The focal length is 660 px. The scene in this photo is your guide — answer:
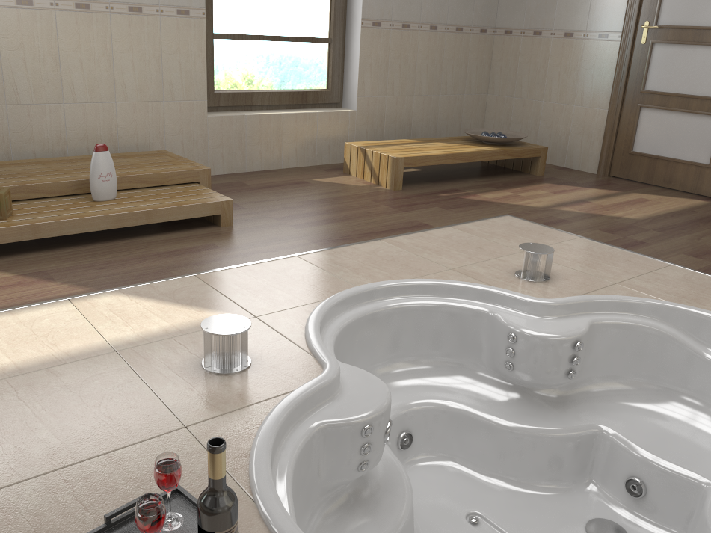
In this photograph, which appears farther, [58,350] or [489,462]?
[489,462]

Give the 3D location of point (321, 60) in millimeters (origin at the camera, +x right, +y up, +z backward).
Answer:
(-256, 1567, -5025)

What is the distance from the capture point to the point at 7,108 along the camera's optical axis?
143 inches

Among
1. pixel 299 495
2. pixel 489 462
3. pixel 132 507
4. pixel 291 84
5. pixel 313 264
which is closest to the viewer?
pixel 132 507

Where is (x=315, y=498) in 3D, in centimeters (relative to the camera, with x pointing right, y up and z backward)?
(-12, -66, -189)

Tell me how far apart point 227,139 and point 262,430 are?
3.19 meters

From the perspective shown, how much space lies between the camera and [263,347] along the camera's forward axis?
2.13 m

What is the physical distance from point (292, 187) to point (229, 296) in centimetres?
190

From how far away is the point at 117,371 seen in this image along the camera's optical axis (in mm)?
1941

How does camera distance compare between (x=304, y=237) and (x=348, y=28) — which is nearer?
(x=304, y=237)

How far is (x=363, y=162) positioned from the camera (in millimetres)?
4615

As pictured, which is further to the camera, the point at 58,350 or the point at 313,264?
the point at 313,264

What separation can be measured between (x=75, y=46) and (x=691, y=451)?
12.0 feet

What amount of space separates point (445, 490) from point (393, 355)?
563 mm

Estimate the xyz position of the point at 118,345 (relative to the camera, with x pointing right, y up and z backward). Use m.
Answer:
(-0.75, -0.25, -2.09)

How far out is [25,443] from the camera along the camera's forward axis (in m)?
1.59

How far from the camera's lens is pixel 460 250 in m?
3.23

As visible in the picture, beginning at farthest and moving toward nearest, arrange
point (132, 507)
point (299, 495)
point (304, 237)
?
1. point (304, 237)
2. point (299, 495)
3. point (132, 507)

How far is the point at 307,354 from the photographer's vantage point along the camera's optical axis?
211 centimetres

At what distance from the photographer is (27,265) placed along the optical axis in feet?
8.90

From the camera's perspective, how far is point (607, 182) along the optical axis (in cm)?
503

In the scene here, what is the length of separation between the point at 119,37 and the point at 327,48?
1.67 metres

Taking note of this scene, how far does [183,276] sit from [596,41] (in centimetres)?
393
